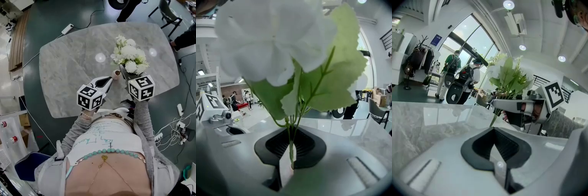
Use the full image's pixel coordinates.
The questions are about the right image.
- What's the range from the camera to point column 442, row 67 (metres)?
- About 2.29 metres.
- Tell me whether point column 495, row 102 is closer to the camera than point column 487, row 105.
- Yes.
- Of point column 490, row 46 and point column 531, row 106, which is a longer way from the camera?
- Point column 490, row 46.
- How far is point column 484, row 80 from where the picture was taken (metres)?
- About 4.63 metres.
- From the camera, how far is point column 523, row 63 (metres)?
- About 4.14 metres.
